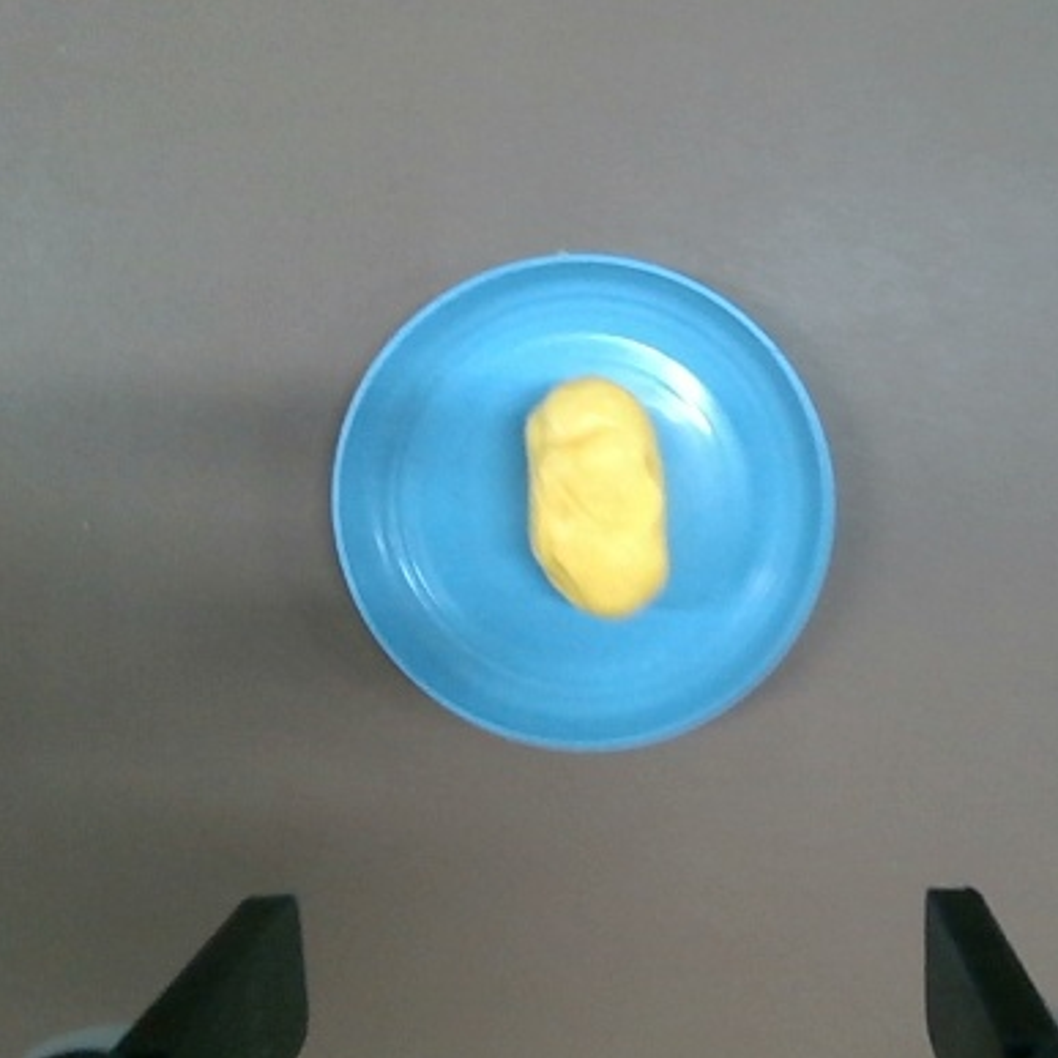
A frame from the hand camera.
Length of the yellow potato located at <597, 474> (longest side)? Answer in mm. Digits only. 89
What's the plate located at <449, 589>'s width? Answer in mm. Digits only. 198
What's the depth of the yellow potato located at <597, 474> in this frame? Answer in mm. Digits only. 388
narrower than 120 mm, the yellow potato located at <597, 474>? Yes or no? Yes
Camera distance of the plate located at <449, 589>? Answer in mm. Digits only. 438
